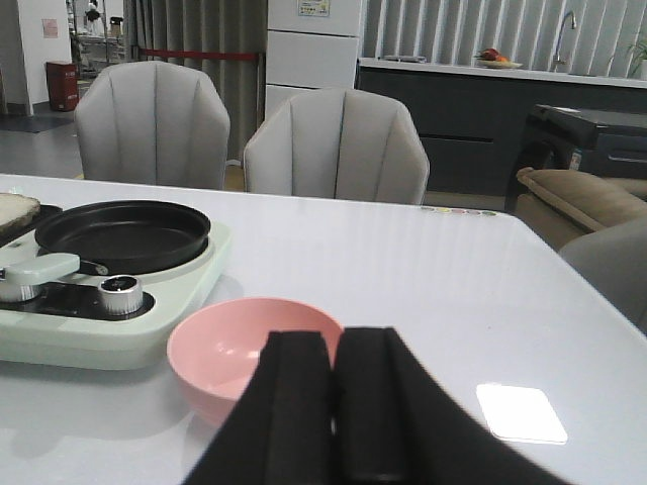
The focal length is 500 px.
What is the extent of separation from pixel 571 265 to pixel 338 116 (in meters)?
0.793

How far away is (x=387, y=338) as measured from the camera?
0.109 metres

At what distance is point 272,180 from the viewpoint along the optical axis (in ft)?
4.283

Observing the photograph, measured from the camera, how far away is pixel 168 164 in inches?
69.32

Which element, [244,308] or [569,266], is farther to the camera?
[569,266]

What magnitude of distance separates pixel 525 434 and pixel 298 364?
0.352 meters

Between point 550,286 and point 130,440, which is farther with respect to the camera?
point 550,286

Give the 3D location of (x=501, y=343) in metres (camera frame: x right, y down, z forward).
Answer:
(0.183, 0.113, 0.505)

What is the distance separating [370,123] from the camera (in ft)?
4.336

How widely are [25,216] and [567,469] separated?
55.9cm

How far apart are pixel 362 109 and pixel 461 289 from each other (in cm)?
82.8

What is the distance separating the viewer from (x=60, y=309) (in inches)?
15.10

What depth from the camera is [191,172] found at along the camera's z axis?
1.753m

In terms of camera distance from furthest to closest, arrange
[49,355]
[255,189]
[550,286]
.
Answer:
1. [255,189]
2. [550,286]
3. [49,355]

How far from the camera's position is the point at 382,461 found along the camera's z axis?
0.255ft

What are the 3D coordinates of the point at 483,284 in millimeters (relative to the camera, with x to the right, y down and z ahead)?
(206, 68, 631)

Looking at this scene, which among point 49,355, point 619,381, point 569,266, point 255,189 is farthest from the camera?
point 255,189

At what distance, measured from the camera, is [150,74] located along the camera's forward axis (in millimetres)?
1727

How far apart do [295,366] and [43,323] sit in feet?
1.110

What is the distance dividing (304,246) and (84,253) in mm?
297

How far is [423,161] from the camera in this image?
122.7 cm

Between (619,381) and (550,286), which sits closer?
(619,381)

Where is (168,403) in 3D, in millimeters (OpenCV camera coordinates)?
(-117, 132, 384)
